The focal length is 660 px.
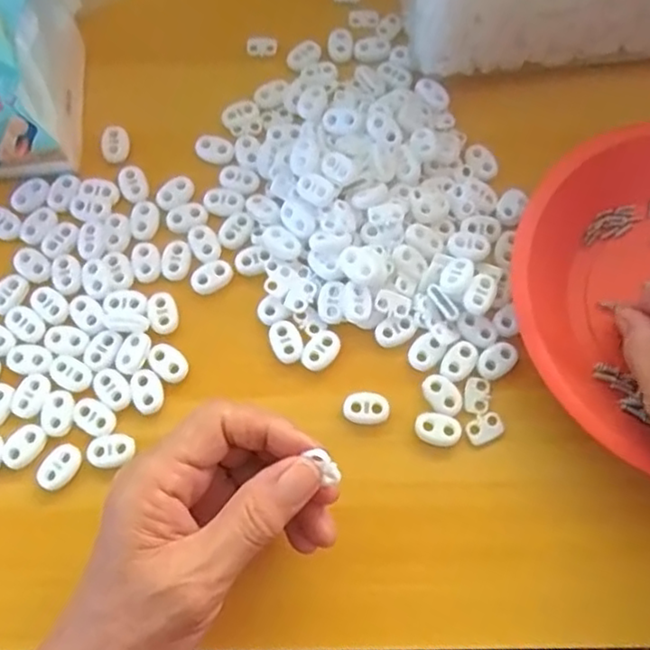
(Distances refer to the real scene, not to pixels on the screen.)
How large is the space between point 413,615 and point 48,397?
0.205 m

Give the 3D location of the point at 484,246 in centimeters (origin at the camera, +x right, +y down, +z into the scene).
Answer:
(8.4, -4.1, 34.9)

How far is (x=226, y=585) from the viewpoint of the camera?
0.245 meters

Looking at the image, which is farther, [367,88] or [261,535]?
[367,88]

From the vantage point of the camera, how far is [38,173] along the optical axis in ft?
1.184

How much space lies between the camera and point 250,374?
33.3 cm

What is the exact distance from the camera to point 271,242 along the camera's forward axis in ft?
1.154

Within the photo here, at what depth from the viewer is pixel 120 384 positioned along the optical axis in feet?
1.081

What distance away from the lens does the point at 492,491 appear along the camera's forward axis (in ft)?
1.061

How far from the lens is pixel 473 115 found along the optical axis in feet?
1.376

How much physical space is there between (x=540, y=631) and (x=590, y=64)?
320 mm

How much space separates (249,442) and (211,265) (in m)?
0.119

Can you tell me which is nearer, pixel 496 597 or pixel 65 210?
pixel 496 597

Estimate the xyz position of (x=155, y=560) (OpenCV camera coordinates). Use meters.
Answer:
(-0.062, 0.086, 0.243)

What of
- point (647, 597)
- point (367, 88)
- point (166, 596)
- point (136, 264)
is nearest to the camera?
point (166, 596)

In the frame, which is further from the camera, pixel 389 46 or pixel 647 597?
pixel 389 46

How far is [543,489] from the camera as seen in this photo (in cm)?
32.4

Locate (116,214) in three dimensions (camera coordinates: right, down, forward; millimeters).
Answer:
(-113, -60, 360)

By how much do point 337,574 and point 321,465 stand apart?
0.075 metres

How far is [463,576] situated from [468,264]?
0.500ft

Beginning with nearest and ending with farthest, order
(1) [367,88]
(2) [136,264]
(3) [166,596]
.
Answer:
(3) [166,596]
(2) [136,264]
(1) [367,88]

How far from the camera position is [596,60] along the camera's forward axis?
39.6cm

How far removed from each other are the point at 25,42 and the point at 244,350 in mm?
184
